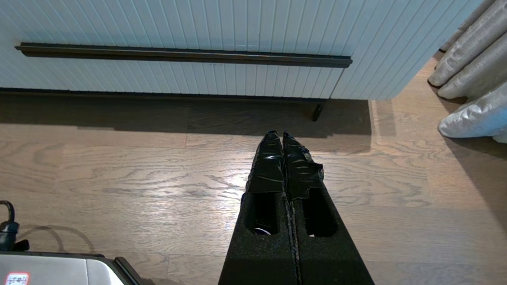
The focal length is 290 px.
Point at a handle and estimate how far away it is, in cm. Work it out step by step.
Pixel: (183, 55)
Opposite edges: (16, 49), (351, 62)
Apparent size = √((351 - 16)² + (62 - 49)²) = 335 px
Physical size ≈ 59.6 cm
Depth = focal length · physical size / apparent size = 290 · 59.6 / 335 = 51.6 cm
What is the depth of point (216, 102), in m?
0.786
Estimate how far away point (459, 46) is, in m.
0.718
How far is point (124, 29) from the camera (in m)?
0.479
